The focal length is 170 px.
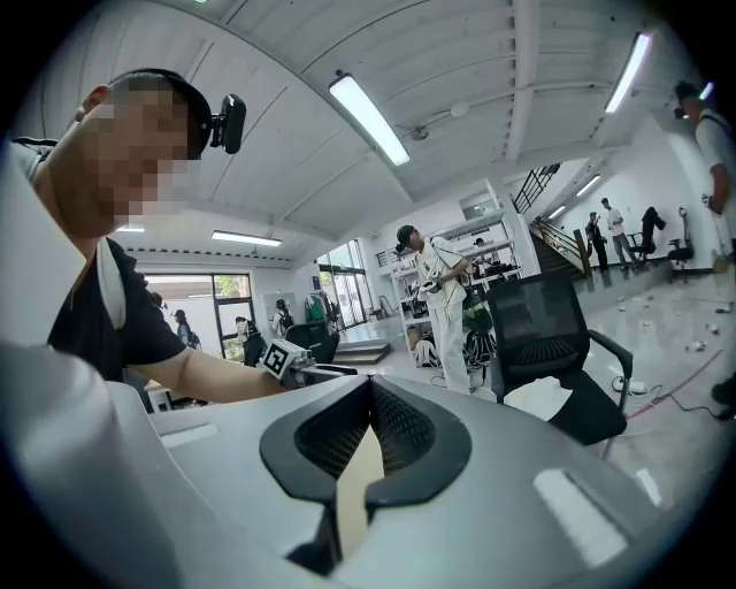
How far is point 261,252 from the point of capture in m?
3.82

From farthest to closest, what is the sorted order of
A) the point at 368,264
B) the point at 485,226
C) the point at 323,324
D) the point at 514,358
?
the point at 368,264
the point at 485,226
the point at 323,324
the point at 514,358

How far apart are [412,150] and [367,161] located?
24.48 inches

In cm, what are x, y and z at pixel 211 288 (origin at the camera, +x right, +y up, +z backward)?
(-365.9, 7.1, -317.0)

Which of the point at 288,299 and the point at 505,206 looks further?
the point at 288,299

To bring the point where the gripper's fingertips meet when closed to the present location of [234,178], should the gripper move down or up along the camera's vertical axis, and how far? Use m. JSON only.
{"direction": "up", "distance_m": 1.423}

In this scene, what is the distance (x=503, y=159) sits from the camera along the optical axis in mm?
2094

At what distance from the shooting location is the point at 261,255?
13.114 ft

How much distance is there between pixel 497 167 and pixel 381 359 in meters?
4.04

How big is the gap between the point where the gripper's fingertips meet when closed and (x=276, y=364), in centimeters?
29.4

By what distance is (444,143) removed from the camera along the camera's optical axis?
70.96 inches

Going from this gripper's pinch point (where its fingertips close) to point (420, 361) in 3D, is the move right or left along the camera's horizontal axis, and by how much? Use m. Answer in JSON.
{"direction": "right", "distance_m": 0.727}

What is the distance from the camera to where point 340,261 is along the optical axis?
5421mm

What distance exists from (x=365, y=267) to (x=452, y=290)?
451.4 cm

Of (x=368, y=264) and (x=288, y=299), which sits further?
(x=368, y=264)

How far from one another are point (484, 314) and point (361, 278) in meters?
4.63

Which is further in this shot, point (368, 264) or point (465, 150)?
point (368, 264)

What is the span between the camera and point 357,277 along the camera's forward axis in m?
5.69

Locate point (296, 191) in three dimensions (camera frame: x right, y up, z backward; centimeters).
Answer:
(-107.3, 145.2, -220.9)

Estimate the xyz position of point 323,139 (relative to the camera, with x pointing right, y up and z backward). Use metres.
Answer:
(-0.502, 1.649, -1.497)

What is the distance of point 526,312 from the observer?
70.1 cm

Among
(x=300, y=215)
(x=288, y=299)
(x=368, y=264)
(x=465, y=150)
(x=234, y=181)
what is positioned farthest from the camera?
(x=368, y=264)

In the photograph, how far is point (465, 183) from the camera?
2.51 metres

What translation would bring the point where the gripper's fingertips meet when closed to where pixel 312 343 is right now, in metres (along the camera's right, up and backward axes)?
(-0.392, -0.308, -1.033)

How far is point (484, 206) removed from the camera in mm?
6802

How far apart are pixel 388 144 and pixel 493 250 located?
2.09m

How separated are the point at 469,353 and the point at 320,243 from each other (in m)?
3.88
